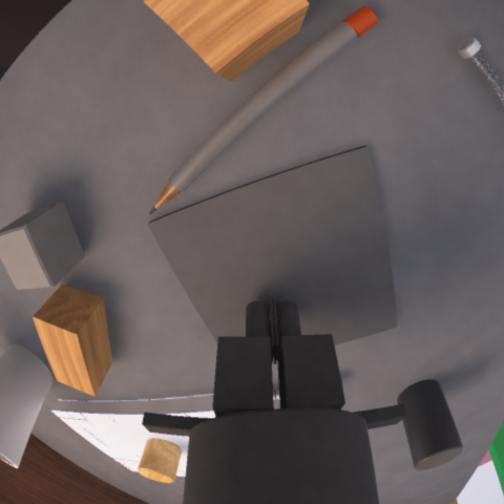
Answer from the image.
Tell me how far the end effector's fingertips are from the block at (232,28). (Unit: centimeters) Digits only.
12.2
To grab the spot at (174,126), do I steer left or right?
left
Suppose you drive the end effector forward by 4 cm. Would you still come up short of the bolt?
Nope
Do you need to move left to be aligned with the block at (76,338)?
Yep
